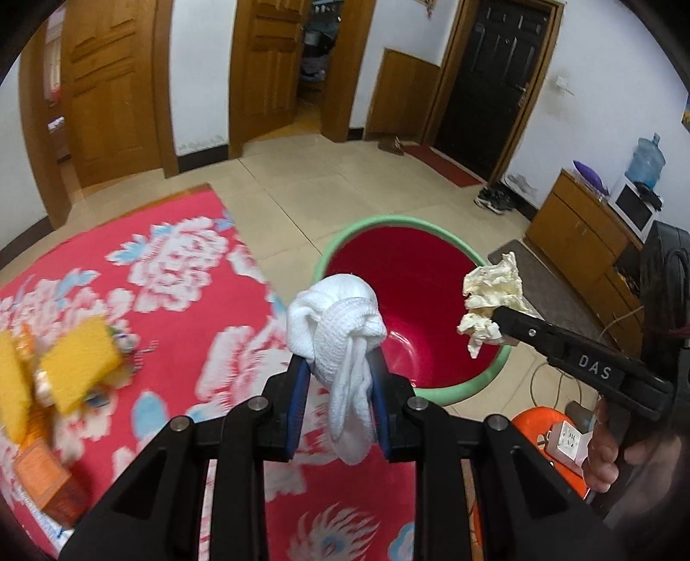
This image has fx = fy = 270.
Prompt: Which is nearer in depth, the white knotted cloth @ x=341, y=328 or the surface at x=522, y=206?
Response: white knotted cloth @ x=341, y=328

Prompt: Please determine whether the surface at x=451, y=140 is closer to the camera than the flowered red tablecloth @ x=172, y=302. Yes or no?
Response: No.

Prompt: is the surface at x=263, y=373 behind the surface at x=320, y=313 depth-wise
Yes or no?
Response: Yes.

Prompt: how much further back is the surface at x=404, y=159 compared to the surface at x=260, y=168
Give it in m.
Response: 0.47

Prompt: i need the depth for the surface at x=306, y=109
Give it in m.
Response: 2.58

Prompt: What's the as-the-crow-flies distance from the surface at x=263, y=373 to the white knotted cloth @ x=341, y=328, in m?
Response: 0.11

